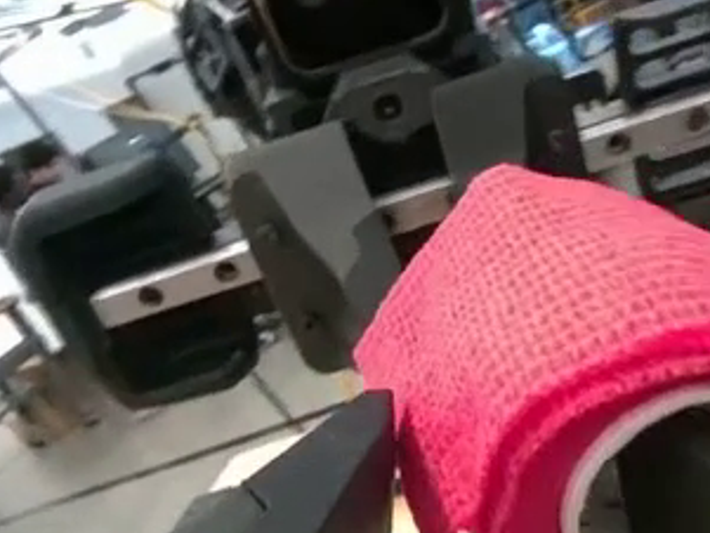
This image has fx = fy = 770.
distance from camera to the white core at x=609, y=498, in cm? Roughly 8.9 centimetres
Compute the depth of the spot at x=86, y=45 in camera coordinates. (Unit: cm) Roughly 496.8 centimetres
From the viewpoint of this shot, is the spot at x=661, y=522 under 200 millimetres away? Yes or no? Yes
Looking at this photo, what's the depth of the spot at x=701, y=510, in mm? Roughly 78 millimetres
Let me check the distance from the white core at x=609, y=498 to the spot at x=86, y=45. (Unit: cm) Roughly 534.0 centimetres
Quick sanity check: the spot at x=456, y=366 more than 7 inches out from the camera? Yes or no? No
